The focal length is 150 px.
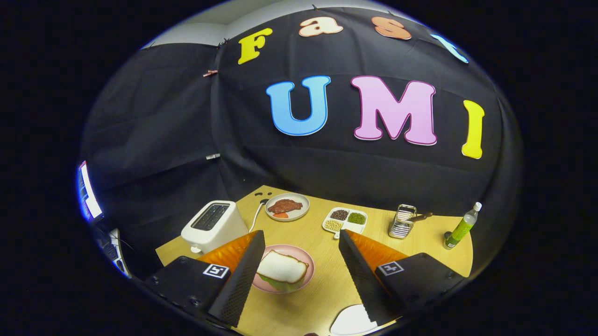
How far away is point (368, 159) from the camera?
1.932 ft

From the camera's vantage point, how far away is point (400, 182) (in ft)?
1.815

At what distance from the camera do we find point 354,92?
495mm

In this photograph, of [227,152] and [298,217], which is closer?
[298,217]

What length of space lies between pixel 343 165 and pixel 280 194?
0.342 meters

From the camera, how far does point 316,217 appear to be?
0.595 meters

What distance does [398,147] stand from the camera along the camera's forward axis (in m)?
0.505

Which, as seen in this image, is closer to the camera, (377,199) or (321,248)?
(321,248)

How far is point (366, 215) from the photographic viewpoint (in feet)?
1.745

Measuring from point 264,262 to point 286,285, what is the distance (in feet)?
0.345

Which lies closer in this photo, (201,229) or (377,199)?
(201,229)

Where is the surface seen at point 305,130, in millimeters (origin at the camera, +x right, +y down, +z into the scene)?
(7, -227, 668)

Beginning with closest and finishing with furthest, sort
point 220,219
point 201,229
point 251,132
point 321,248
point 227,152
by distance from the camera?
point 201,229, point 220,219, point 321,248, point 251,132, point 227,152

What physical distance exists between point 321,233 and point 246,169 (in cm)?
72.1

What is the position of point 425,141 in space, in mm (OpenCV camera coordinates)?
(471, -146, 439)

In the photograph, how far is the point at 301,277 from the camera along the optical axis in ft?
1.008

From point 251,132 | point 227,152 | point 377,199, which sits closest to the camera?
point 377,199

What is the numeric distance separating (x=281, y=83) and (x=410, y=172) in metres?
0.745

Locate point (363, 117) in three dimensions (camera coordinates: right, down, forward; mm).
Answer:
(231, -251, 522)

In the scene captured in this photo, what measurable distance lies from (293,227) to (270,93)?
722 millimetres

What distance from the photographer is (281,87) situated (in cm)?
62.4

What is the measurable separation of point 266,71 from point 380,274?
91.7 centimetres

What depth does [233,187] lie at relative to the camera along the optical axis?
1063mm
